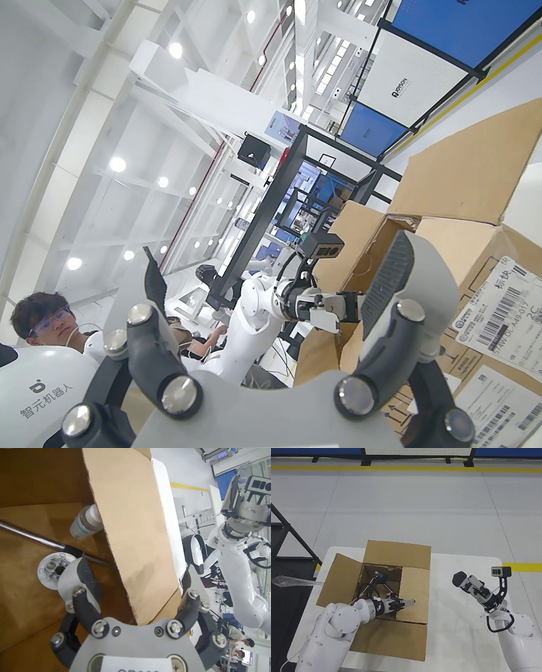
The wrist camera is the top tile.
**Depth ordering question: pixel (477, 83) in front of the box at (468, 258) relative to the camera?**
No.

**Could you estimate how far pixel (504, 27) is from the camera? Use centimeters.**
Looks like 166.3cm.

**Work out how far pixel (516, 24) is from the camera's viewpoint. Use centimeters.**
That's 159.0cm.

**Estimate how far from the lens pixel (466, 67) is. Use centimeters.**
Depth: 214.9cm.

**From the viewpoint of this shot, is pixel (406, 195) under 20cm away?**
No.

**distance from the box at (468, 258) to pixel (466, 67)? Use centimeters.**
Close to 308.7cm.

